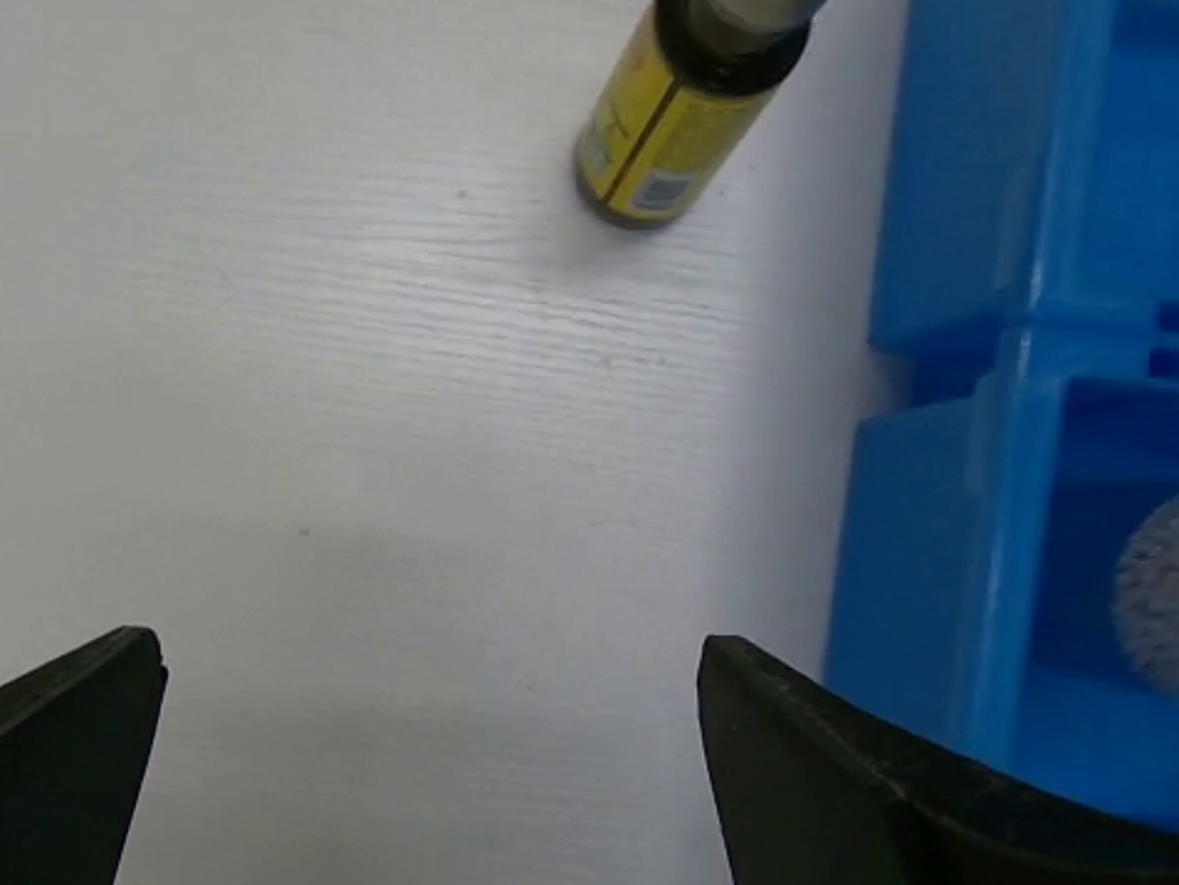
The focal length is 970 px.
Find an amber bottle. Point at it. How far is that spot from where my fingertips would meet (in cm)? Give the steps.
Where the fingertips would meet: at (423, 655), depth ≈ 14.9 cm
Amber bottle: at (666, 114), depth ≈ 23.9 cm
Ahead = object depth - fingertip depth = 23.9 - 14.9 = 9.0 cm
Right of the fingertips ≈ 5.7 cm
Down from the fingertips ≈ -12.3 cm
Distance = √(ahead² + right² + down²) = √(9.0² + 5.7² + (-12.3)²) = 16.3 cm
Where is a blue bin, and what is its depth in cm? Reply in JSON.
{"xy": [972, 512], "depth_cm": 24.1}
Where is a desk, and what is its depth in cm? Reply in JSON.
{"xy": [179, 436], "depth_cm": 32.4}
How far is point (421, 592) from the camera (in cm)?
32.8
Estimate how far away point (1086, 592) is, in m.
0.297
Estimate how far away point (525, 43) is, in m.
0.320
